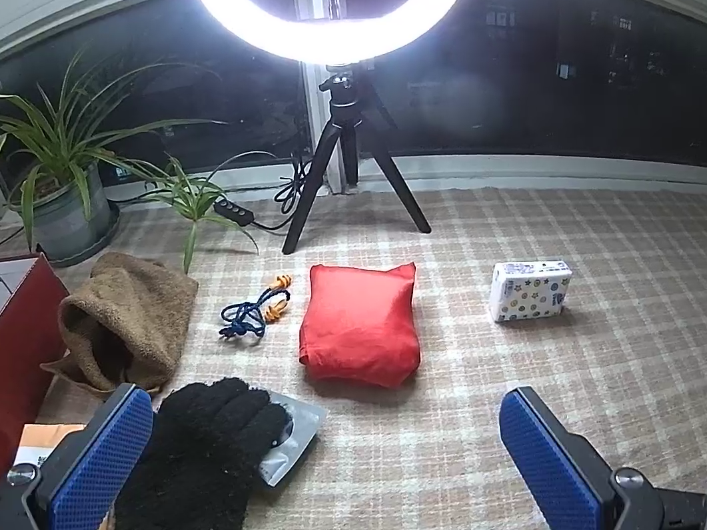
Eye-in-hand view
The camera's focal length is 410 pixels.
1. Real-world size check: the box @ (528, 289) or the brown cloth @ (124, 325), which is smaller?
A. the brown cloth B. the box
B.
2. Horizontal position check: is the red pouch right or left of the brown cloth @ (124, 325) in the image?
A. left B. right
B.
3. If the robot picked up the box @ (528, 289), which horizontal direction would it need to carry it to reach the brown cloth @ (124, 325)?
A. left B. right
A.
4. In terms of width, is the red pouch smaller than 40 millimeters?
A. Yes B. No
B.
